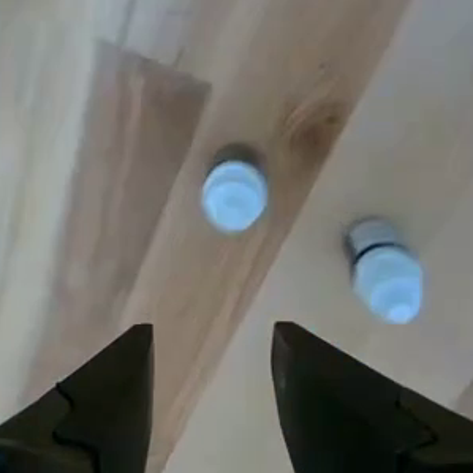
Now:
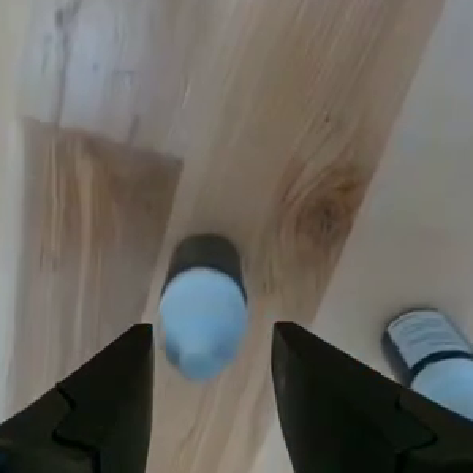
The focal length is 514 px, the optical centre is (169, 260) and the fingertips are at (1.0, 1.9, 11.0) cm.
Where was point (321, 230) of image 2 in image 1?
[309, 150]
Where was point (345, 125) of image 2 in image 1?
[334, 72]
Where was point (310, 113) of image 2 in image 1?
[311, 59]
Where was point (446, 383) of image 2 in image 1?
[380, 261]
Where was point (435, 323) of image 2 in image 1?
[384, 228]
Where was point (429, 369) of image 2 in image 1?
[371, 253]
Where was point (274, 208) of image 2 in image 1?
[275, 128]
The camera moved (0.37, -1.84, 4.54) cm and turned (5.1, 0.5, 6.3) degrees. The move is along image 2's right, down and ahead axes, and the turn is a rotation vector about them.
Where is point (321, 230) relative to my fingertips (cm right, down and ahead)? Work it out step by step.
In image 1: (309, 150)
Lens distortion: small
With the camera's turn undone = (309, 150) rotated by (-5.1, -0.5, -6.3) degrees = (292, 183)
Shift in y = 183 − 230 = -47 px
Pixels from centre = 183 − 260 = -77 px
Depth = (focal length × move down − pixels from centre × move ahead) / shift = (514 × (-1.84) − (-77) × 4.54) / (-47) = (-945.76 − (-349.58)) / (-47) = -596.18 / (-47) = 12.7 cm
Right of the camera = (x − centre x) × depth / focal length = (321 − 169) × 12.7 / 514 = 3.8 cm
Down from the camera = (y − centre y) × depth / focal length = (230 − 260) × 12.7 / 514 = -0.7 cm
From the fingertips = (right, down, depth) − fingertips = (3.8, -0.7, 12.7) − (1.0, 1.9, 11.0) = (2.8, -2.6, 1.7) cm
Between the fingers? no
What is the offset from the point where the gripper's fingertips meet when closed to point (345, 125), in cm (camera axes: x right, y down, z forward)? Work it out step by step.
In image 1: (334, 72)
Lens distortion: small
With the camera's turn undone = (334, 72) rotated by (-5.1, -0.5, -6.3) degrees = (306, 107)
Shift in x = 306 − 345 = -39 px
Pixels from centre = 306 − 169 = 137 px
Depth = (focal length × move right − pixels from centre × move ahead) / shift = (514 × 0.37 − 137 × 4.54) / (-39) = (190.18 − 621.98) / (-39) = -431.8 / (-39) = 11.1 cm
Right of the camera = (x − centre x) × depth / focal length = (345 − 169) × 11.1 / 514 = 3.8 cm
Down from the camera = (y − centre y) × depth / focal length = (125 − 260) × 11.1 / 514 = -2.9 cm
From the fingertips = (right, down, depth) − fingertips = (3.8, -2.9, 11.1) − (1.0, 1.9, 11.0) = (2.8, -4.8, 0.1) cm
Between the fingers? no
